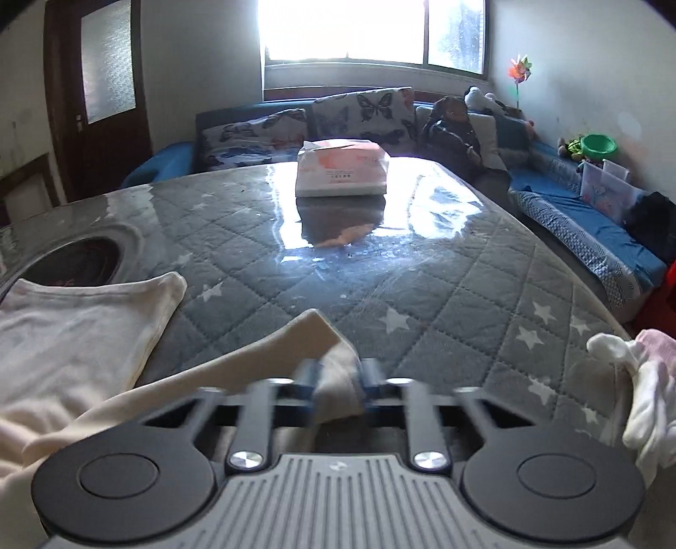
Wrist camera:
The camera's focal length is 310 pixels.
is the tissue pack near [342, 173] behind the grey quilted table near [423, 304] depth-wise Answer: Yep
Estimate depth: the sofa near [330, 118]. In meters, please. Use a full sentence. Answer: Seen from the camera, the sofa near [330, 118] lies at a depth of 1.596 meters.
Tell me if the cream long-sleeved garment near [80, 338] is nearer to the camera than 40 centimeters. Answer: Yep
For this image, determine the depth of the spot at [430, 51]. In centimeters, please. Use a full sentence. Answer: Looking through the camera, the spot at [430, 51] is about 212.0 centimeters away.
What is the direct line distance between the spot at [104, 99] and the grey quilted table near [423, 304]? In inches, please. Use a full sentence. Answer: The grey quilted table near [423, 304] lies at a distance from the spot at [104, 99] of about 106.2 inches.
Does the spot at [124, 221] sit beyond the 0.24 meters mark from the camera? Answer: Yep
